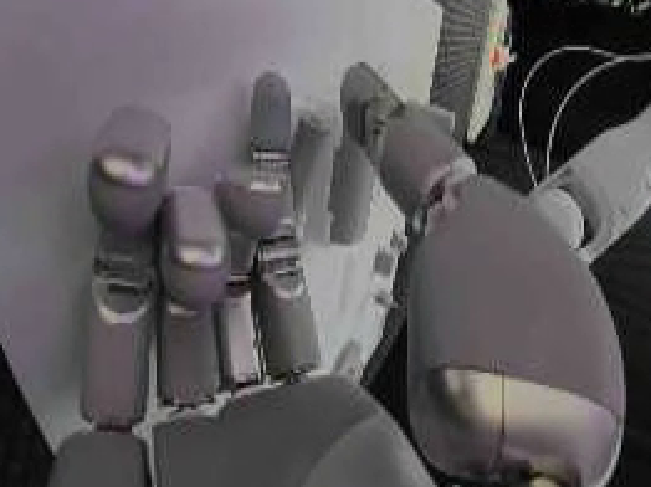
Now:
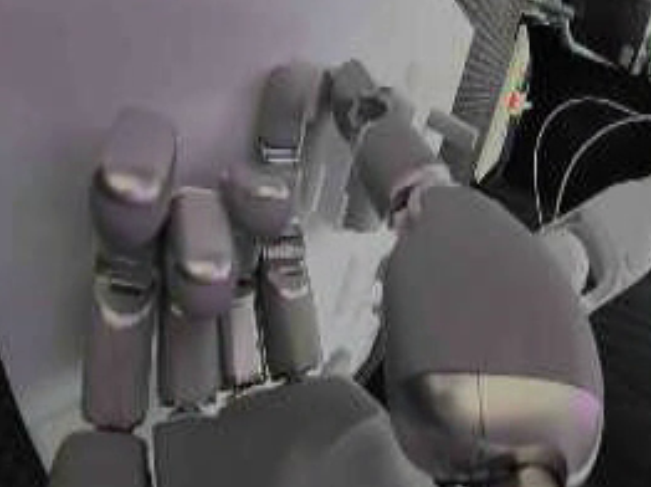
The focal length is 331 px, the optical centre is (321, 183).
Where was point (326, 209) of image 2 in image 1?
[313, 232]
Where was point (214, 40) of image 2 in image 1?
[184, 122]
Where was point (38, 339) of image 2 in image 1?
[73, 414]
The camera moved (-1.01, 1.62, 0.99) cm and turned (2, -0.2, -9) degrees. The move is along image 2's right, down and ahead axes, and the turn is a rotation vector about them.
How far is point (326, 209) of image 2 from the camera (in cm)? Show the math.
Same point in image 1: (313, 232)
Lens distortion: too large to triangulate
Depth by eye ≈ 17.1 cm
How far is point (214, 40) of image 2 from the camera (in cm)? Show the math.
Same point in image 1: (184, 122)
Lens distortion: too large to triangulate
Depth by eye ≈ 9.9 cm
